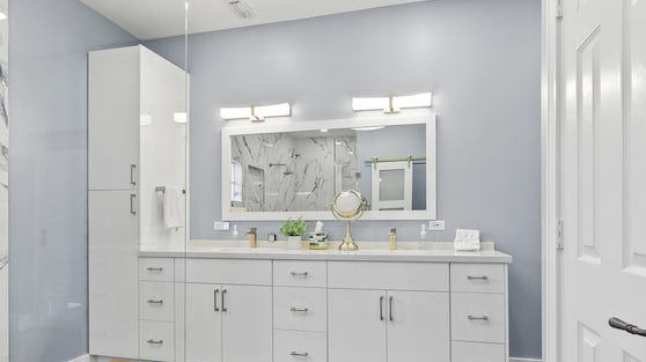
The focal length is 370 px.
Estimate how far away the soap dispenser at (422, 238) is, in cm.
275.4
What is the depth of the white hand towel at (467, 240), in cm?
258.2
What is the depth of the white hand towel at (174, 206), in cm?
233.8
